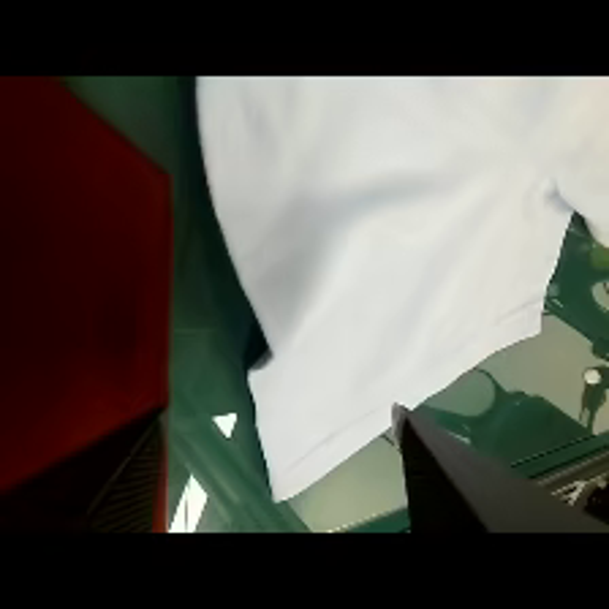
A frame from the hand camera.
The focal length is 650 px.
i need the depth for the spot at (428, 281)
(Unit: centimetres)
Roughly 28.6 cm from the viewpoint.
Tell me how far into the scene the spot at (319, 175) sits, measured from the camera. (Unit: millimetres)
Roughly 217 mm.
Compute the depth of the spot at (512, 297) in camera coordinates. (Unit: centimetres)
The depth is 34.7 cm.
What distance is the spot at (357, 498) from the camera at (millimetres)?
Somewhere near 362 mm.
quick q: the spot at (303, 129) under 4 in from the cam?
Nope
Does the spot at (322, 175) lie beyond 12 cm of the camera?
Yep
